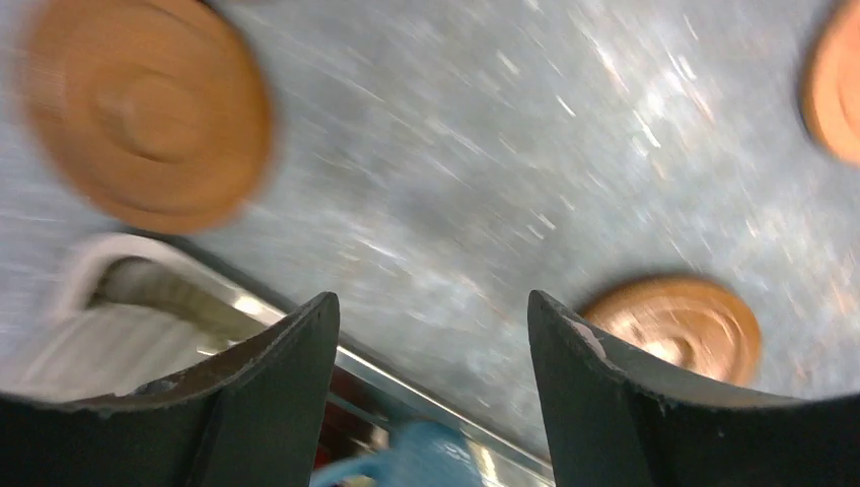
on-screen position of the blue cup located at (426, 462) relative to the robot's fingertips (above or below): Below.
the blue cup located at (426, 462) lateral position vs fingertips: Left by 0.004 m.
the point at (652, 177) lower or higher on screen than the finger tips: Higher.
